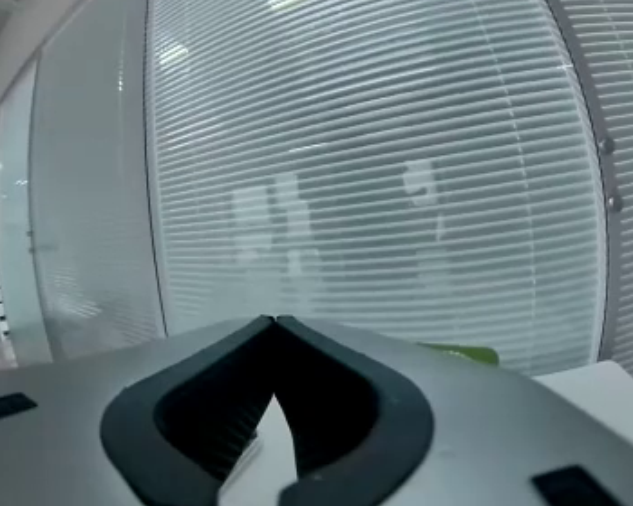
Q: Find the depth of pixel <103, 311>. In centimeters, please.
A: Approximately 84.5 centimeters.
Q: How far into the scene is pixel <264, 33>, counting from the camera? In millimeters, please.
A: Close to 504 millimeters.
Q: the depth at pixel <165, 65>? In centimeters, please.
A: The camera is 59.8 centimeters from pixel <165, 65>.
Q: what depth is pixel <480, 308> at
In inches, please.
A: About 20.4 inches.
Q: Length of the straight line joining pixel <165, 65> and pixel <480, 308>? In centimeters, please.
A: It's about 100.6 centimeters.
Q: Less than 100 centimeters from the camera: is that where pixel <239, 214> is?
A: Yep.
